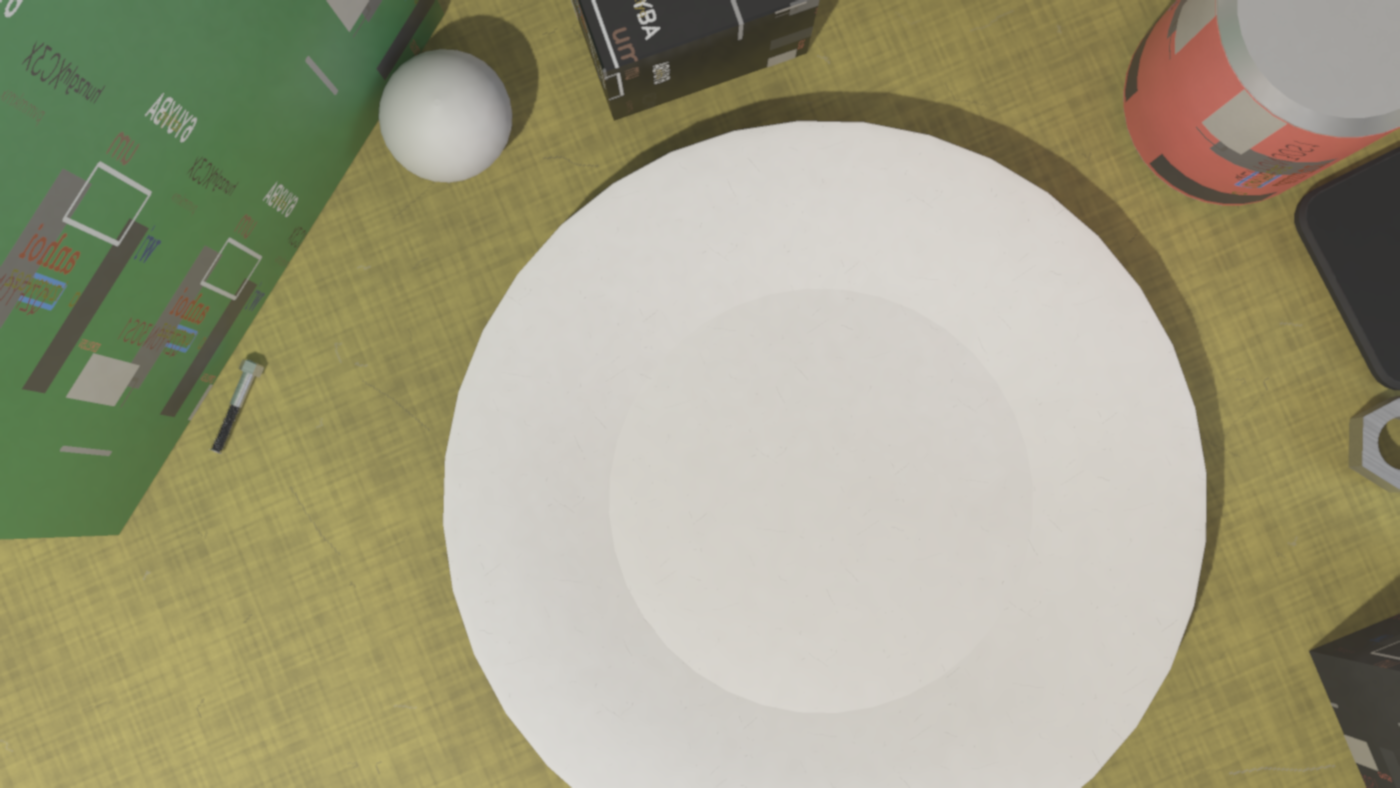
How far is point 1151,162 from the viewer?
61.7 centimetres

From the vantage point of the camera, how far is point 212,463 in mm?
622

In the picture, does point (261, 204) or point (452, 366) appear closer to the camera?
point (261, 204)

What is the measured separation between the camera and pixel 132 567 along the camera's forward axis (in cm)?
62.0

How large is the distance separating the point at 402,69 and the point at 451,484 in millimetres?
124

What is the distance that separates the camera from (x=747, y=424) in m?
0.619

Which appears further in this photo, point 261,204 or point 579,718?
point 579,718

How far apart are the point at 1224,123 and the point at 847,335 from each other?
0.446ft

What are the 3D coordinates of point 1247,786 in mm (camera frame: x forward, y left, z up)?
(616, -168, -120)

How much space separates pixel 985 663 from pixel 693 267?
0.150 meters

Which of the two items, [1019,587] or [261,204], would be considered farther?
[1019,587]

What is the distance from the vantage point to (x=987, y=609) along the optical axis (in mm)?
615

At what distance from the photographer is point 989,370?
2.033ft

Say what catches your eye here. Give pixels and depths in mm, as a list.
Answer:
- plate (824, 477): 618 mm

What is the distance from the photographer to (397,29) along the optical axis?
58.9 cm

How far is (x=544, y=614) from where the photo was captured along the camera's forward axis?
605mm

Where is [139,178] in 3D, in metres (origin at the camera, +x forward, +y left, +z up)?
(0.460, 0.128, 0.049)

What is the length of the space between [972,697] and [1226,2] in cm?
22.2
